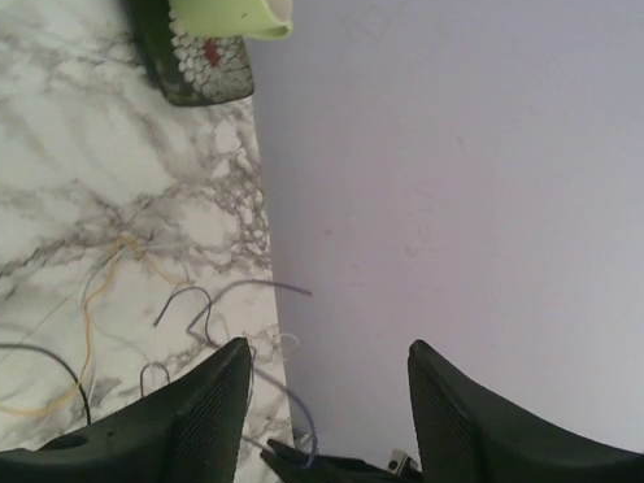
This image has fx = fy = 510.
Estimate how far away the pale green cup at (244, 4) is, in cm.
50.6
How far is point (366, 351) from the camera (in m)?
0.762
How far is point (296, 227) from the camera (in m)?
0.769
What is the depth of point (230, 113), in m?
0.618
